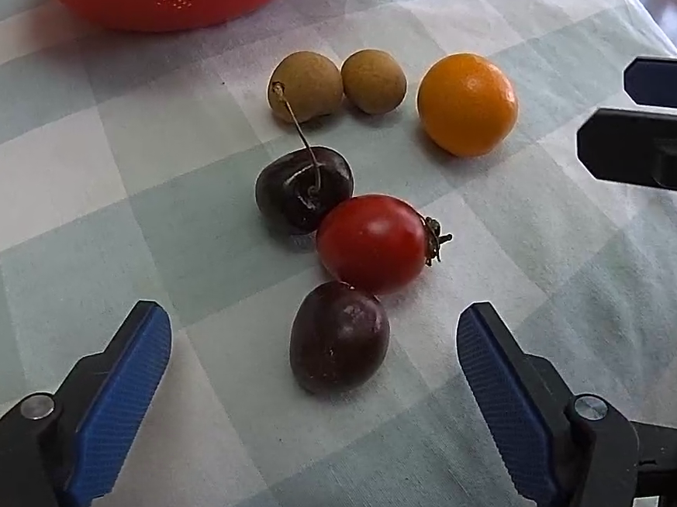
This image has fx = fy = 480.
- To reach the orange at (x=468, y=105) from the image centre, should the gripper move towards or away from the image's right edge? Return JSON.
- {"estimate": "towards"}
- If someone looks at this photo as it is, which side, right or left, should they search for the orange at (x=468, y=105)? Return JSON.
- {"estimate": "right"}
